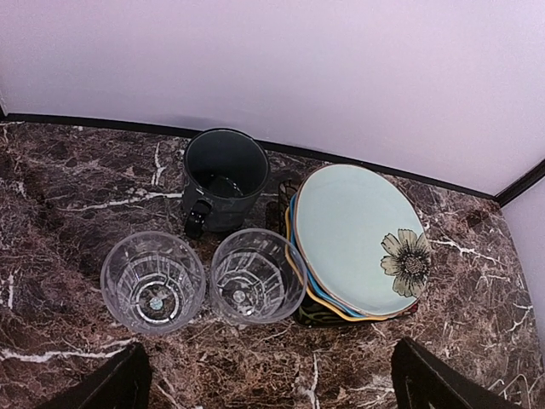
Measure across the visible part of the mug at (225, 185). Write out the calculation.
Actual span ≈ 11.4 cm
Edge pixels: (224, 231), (228, 129)
Span in pixels = √((228 − 224)² + (231 − 129)²) = 102 px
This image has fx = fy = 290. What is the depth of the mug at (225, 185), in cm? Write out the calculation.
Distance = focal length × actual span ÷ span in pixels = 290 × 11.4 ÷ 102 = 32.4 cm
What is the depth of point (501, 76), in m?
0.335
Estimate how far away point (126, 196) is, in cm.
33.0
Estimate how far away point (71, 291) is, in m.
0.254
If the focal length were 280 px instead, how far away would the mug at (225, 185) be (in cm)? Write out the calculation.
Distance = focal length × actual span ÷ span in pixels = 280 × 11.4 ÷ 102 = 31.3 cm
